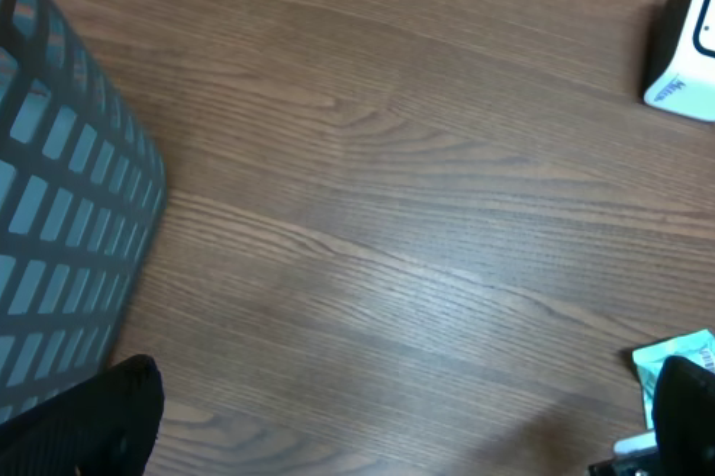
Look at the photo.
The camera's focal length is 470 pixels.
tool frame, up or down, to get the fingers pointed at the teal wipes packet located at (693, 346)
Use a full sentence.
In the end effector's frame, the vertical direction toward the teal wipes packet located at (693, 346) is down.
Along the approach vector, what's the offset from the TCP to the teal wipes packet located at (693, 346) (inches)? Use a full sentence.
To be level with the teal wipes packet located at (693, 346), the gripper must still advance 9.7 inches.
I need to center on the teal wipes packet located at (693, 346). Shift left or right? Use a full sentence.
To line up with the teal wipes packet located at (693, 346), the gripper must shift right.
